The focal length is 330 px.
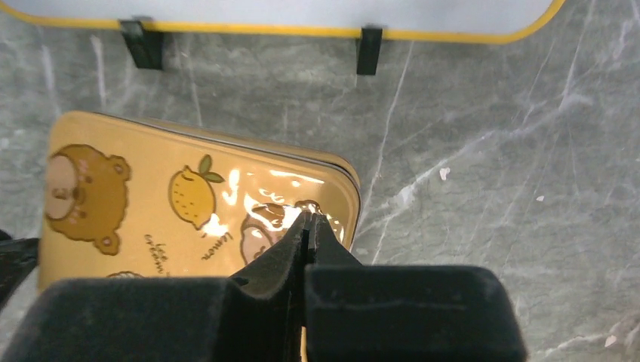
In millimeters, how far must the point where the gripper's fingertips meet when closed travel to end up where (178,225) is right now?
83

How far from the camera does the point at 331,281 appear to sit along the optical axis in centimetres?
3.4

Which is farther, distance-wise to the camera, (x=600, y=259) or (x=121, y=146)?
(x=600, y=259)

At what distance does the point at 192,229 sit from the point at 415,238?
16.2cm

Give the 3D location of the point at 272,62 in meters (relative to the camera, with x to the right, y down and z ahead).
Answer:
(-0.039, -0.085, 0.238)

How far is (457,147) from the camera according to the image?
24.4cm

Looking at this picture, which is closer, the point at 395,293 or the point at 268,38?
the point at 395,293

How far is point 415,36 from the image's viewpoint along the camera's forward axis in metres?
0.211

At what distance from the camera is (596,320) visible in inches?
10.21

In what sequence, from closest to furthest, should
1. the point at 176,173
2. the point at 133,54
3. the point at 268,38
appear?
the point at 176,173, the point at 133,54, the point at 268,38

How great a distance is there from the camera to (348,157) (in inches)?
9.70

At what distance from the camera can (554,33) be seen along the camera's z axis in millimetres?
231

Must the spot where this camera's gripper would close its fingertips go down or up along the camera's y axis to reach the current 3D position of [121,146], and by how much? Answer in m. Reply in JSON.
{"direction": "up", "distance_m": 0.037}

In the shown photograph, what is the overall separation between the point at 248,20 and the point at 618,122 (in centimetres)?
27.3

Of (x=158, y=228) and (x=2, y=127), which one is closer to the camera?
(x=158, y=228)

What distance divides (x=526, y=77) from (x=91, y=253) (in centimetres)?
31.1

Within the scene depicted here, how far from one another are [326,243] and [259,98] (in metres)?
0.166

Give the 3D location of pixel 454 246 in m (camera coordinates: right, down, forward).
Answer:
(0.100, 0.052, 0.254)

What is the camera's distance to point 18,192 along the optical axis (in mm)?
256

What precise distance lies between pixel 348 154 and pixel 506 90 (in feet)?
0.408

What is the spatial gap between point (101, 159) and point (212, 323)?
0.626 feet

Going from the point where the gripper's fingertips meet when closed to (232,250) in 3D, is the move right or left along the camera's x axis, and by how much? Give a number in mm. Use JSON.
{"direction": "left", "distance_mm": 46}

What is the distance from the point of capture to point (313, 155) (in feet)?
0.581

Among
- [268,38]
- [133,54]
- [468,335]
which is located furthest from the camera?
[268,38]

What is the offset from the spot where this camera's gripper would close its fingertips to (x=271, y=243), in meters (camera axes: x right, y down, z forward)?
(-0.024, 0.016, 0.027)

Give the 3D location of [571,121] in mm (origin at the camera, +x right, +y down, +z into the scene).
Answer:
(182, -43, 239)

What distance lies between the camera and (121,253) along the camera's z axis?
18.9cm
